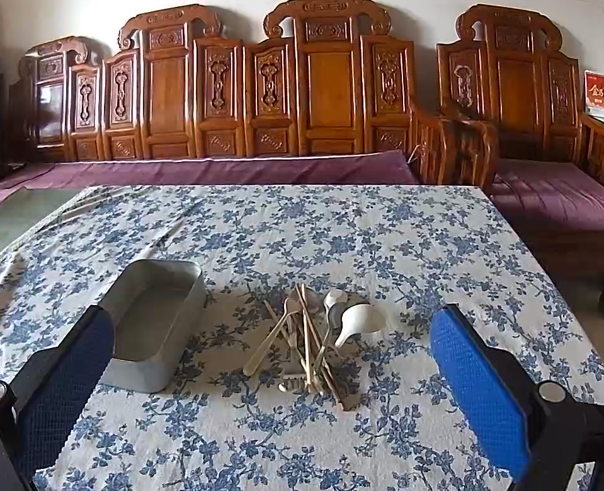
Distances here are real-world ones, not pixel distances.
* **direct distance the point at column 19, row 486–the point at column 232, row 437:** 35.3 cm.
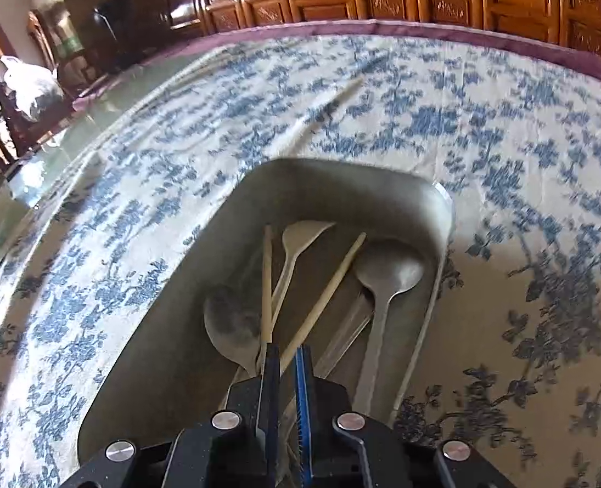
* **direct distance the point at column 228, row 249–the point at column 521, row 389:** 18.3 cm.
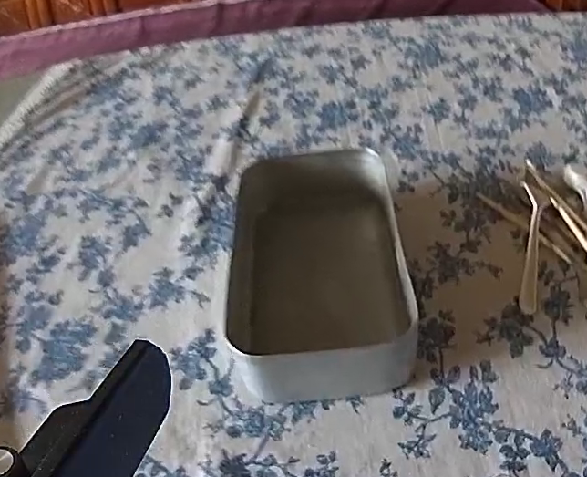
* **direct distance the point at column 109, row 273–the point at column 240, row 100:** 30.2 cm.
